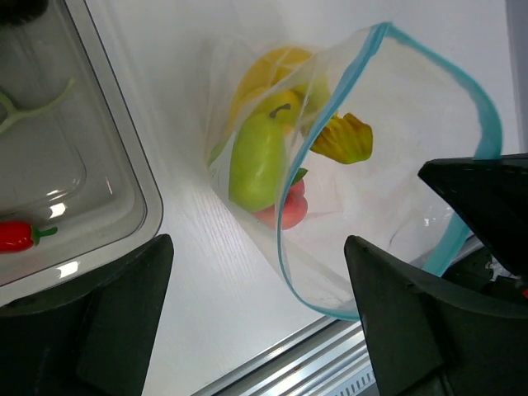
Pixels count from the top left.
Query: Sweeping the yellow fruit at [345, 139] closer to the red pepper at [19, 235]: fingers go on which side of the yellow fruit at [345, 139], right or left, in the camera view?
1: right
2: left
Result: 1
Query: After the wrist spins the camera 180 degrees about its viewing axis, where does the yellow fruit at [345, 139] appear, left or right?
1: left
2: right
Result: 1
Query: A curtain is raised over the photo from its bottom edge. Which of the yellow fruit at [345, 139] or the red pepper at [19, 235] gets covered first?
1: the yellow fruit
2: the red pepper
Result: 2
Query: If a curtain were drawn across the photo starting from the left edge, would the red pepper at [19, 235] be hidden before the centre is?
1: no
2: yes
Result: 2
